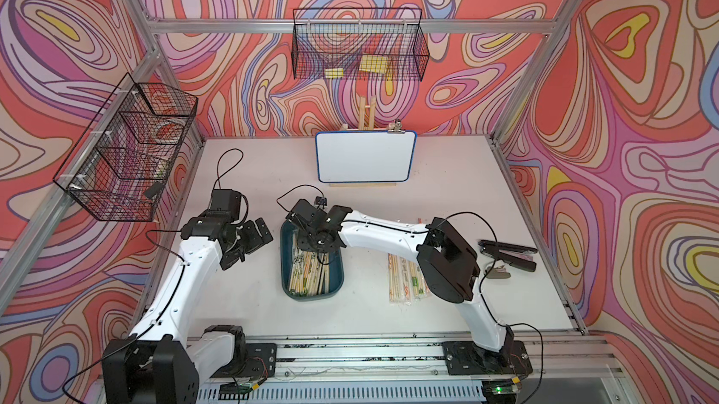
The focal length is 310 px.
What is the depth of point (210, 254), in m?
0.528
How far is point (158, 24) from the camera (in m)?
0.892
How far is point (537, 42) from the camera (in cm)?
96.5
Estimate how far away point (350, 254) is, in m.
0.937
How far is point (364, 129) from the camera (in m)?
0.920
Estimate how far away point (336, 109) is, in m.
1.177
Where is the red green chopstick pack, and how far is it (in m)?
(394, 263), 0.902 m
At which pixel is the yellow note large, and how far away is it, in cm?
(369, 63), 91.1 cm
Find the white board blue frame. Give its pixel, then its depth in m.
(355, 156), 0.964 m
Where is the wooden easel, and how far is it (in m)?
(369, 126), 0.913 m
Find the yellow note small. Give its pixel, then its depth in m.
(338, 73), 0.843 m
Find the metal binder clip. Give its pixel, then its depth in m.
(396, 127), 0.885 m
